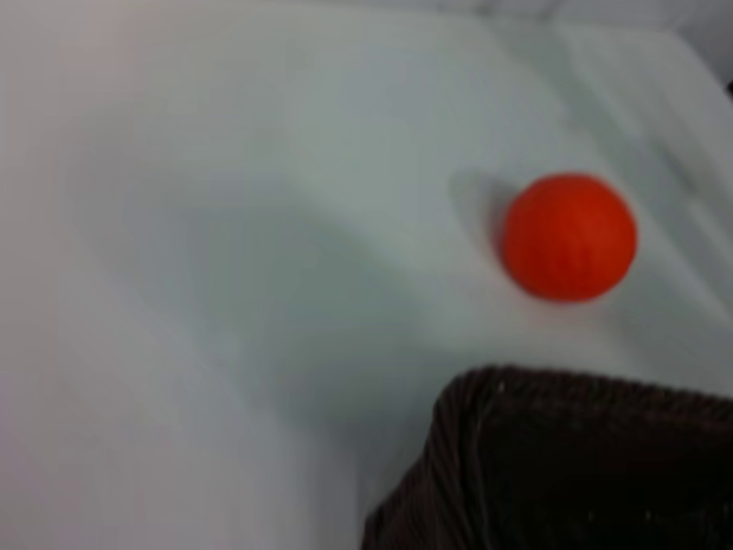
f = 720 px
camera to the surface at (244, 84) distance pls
Around 42.5 centimeters.
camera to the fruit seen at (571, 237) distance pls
Around 38.5 centimeters.
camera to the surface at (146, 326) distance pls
Around 30.9 centimeters.
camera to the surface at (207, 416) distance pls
Around 29.8 centimeters.
